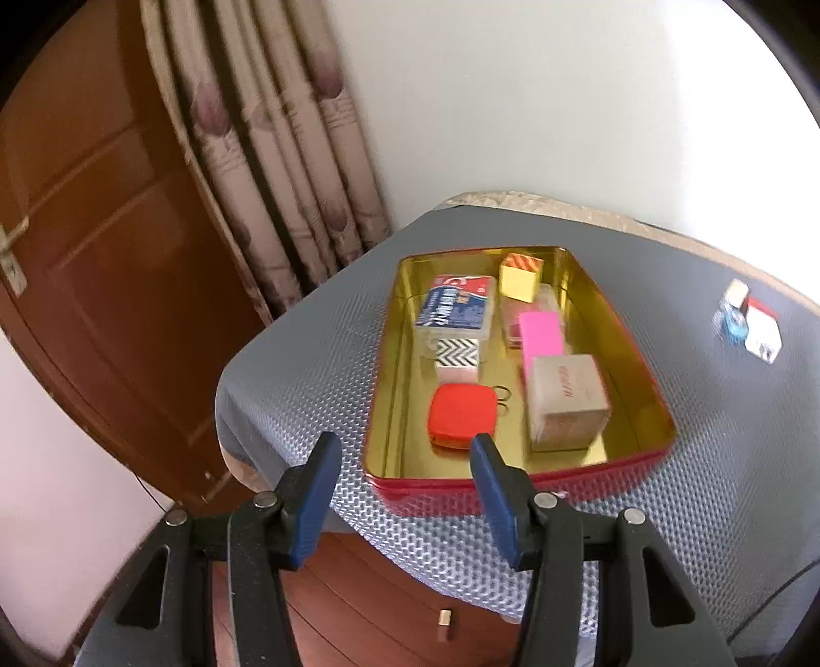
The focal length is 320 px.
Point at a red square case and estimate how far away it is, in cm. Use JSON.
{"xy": [462, 416], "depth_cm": 19.7}
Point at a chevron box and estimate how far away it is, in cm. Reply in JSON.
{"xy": [457, 354], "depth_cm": 22.1}
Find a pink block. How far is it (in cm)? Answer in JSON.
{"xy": [541, 336], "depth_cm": 21.9}
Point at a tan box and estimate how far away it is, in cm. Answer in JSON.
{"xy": [564, 400], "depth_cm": 15.9}
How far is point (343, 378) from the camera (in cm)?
27.6
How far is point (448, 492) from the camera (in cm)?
14.7
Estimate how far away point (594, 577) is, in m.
0.118
